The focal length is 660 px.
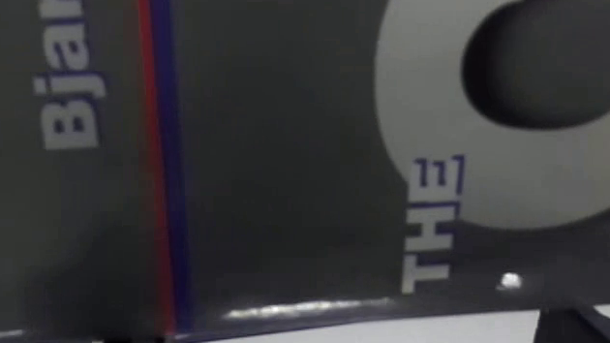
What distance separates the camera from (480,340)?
257mm

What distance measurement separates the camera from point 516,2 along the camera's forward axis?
0.113 meters

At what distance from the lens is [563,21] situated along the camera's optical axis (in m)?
0.115

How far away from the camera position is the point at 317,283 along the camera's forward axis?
0.124 m

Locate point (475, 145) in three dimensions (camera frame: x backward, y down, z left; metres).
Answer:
(-0.119, -0.004, -0.029)

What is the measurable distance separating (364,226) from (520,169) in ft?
0.093

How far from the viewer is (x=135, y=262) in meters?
0.117

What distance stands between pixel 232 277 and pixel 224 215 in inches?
0.49

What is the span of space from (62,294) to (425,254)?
6.8cm

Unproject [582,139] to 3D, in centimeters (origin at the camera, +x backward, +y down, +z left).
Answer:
(-12.2, -0.5, -4.7)

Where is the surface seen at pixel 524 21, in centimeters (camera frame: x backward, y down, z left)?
(-11.4, -2.4, -3.5)

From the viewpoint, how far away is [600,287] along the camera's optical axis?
0.133 m

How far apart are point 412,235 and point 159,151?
4.8 centimetres

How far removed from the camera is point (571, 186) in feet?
0.408

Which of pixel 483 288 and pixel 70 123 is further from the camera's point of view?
pixel 483 288

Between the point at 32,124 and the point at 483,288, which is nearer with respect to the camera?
the point at 32,124

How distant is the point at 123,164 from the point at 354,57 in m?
0.042

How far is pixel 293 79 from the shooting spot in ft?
0.366

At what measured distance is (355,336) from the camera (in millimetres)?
248

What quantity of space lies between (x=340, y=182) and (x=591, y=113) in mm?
43
